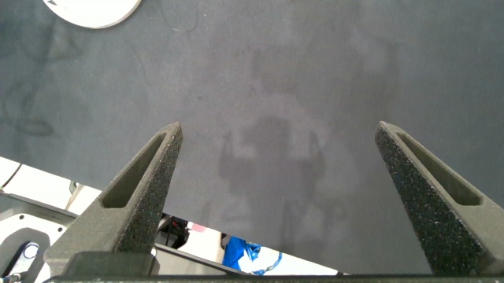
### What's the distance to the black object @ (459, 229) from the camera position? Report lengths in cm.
7.3 cm

